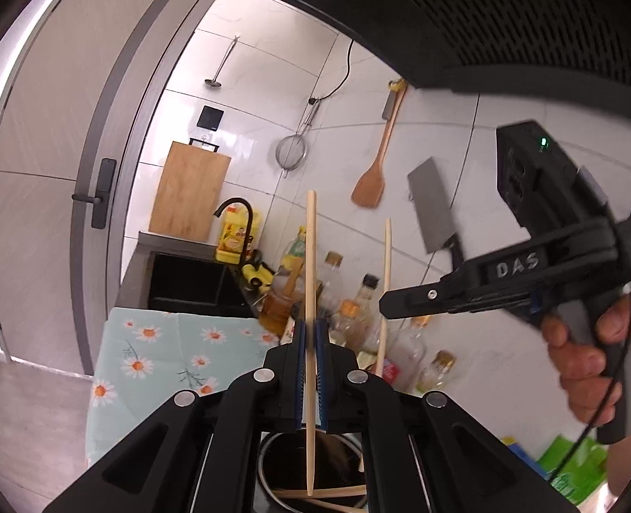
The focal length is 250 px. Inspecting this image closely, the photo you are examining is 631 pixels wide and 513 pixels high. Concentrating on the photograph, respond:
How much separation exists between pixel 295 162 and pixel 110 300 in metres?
1.00

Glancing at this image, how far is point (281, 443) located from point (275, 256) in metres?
0.82

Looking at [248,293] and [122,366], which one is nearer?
[122,366]

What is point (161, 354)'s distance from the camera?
1.308 ft

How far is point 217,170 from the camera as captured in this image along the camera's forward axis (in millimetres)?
910

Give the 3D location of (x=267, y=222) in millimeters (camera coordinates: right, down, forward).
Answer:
(-210, -151, 1097)

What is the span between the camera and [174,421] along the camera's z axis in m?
0.05

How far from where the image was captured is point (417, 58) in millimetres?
374

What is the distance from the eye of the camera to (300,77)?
0.92 m

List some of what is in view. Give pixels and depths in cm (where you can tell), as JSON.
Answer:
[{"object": "pale wooden chopstick", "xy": [311, 251]}, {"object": "dark round utensil holder", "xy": [264, 468], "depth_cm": 15.5}]

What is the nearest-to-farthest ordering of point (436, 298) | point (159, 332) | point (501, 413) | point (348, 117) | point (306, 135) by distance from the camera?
1. point (436, 298)
2. point (501, 413)
3. point (159, 332)
4. point (348, 117)
5. point (306, 135)

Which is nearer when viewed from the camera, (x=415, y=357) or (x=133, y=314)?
(x=415, y=357)

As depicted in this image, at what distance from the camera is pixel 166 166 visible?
0.80 metres

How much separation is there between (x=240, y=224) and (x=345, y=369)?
0.96 metres

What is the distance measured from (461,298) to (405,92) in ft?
2.09

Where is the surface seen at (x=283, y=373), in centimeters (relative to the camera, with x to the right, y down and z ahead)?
(-1.1, 4.1, 8.2)

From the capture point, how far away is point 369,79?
669 mm

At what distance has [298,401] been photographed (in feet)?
0.23
